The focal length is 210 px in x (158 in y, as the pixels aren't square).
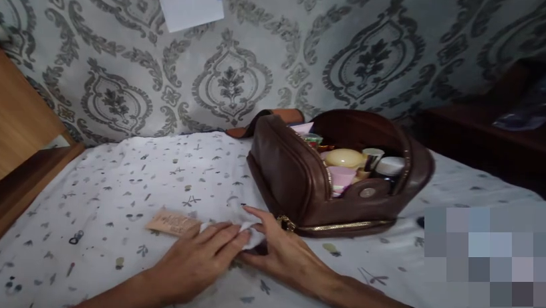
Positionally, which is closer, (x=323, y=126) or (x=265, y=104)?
(x=323, y=126)

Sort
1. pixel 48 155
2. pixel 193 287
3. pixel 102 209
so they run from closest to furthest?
pixel 193 287
pixel 102 209
pixel 48 155

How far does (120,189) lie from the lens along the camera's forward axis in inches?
16.21

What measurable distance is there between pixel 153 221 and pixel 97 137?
0.542 m

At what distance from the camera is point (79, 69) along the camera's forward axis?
459 millimetres

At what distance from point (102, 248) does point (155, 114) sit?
0.520m

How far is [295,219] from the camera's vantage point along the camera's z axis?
13.01 inches

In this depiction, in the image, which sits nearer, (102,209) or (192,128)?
(102,209)

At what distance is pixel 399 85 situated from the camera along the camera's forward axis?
31.85 inches

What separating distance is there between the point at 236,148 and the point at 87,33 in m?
0.515

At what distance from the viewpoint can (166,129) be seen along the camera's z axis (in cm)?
64.9

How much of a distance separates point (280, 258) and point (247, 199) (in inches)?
6.71

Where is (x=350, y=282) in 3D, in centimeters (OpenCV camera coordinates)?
(8.2, 18.9, 26.4)

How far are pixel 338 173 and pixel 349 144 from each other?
0.641 ft

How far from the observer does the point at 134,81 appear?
52.8 cm

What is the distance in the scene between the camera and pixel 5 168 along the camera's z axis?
0.292 m

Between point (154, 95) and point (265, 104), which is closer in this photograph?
point (154, 95)

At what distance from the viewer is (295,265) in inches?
10.14

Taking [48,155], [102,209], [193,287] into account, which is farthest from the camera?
[48,155]

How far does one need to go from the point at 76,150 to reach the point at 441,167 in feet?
3.080

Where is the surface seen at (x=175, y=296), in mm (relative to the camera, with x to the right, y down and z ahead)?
(-99, 212, 194)

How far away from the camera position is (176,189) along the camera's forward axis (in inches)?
16.87

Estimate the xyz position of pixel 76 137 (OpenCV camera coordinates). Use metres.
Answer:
(-0.660, -0.096, 0.565)
